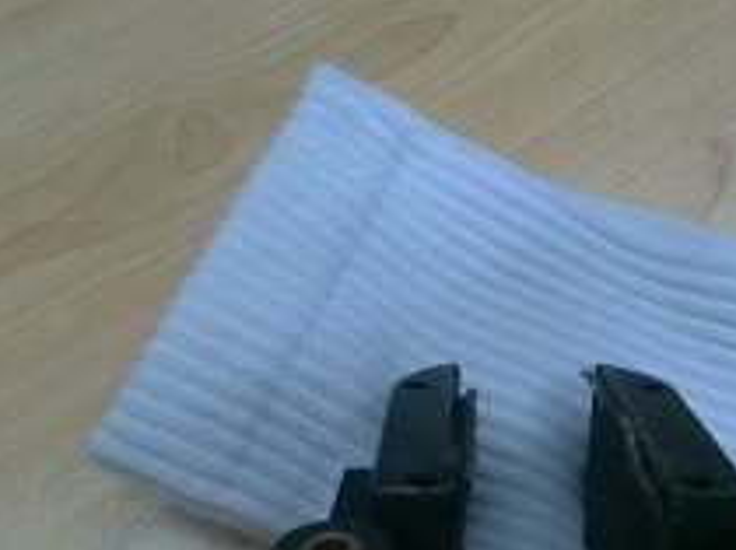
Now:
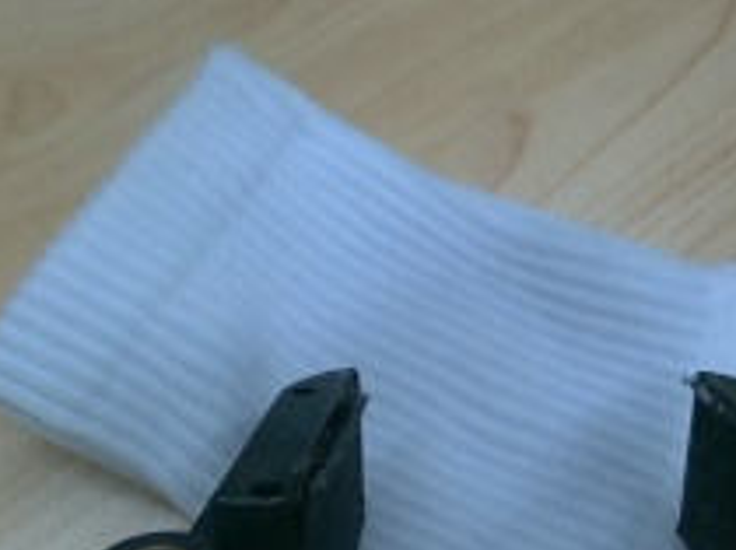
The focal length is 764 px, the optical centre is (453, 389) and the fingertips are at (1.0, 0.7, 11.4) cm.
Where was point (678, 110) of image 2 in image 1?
out of view
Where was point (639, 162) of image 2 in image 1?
out of view
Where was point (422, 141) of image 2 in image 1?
[615, 174]
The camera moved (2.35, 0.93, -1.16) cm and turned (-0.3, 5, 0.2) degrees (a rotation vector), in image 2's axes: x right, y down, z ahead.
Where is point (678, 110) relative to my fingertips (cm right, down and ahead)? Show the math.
Same point in image 1: out of view, so can't triangulate
Depth by eye ≈ 16.0 cm
Right of the camera = (x - centre x) · depth / focal length = (678 - 453) · 16.0 / 764 = 4.7 cm
Down from the camera = (y - centre y) · depth / focal length = (110 - 389) · 16.0 / 764 = -5.8 cm
From the fingertips = (right, down, depth) - fingertips = (4.7, -5.8, 16.0) - (1.0, 0.7, 11.4) = (3.7, -6.5, 4.6) cm
Between the fingers? no
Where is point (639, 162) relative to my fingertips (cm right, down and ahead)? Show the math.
Same point in image 1: out of view, so can't triangulate
Depth by eye ≈ 15.4 cm
Right of the camera = (x - centre x) · depth / focal length = (639 - 453) · 15.4 / 764 = 3.7 cm
Down from the camera = (y - centre y) · depth / focal length = (162 - 389) · 15.4 / 764 = -4.6 cm
From the fingertips = (right, down, depth) - fingertips = (3.7, -4.6, 15.4) - (1.0, 0.7, 11.4) = (2.7, -5.3, 4.0) cm
Between the fingers? no
